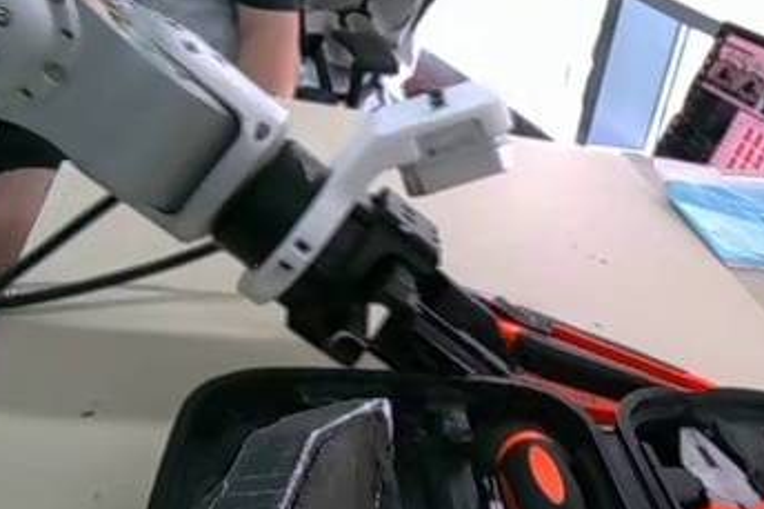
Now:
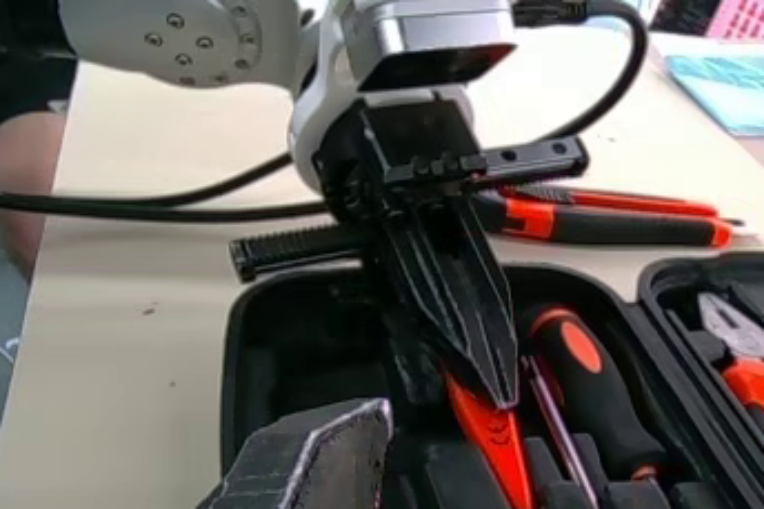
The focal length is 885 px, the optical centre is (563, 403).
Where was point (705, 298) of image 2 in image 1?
[686, 433]
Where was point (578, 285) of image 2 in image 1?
[555, 408]
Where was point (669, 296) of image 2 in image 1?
[649, 428]
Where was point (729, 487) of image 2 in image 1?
out of view
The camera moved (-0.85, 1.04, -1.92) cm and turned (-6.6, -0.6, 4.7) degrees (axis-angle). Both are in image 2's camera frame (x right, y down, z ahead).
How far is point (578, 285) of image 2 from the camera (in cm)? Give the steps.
In image 1: (555, 408)
Lens distortion: small
Without the rotation = (555, 408) rotated by (6.6, 0.6, -4.7) degrees = (560, 306)
Parallax in y = 306 - 285 = 21 px
Pixels from centre = 306 - 403 = -97 px
Depth = (focal length * move down - pixels from centre * move ahead) / parallax = (885 * 1.04 - (-97) * (-1.92)) / 21 = (920.4 - 186.24) / 21 = 734.16 / 21 = 35.0 cm
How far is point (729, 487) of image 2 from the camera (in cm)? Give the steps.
In image 1: out of view, so can't triangulate
Depth by eye ~ 26.6 cm
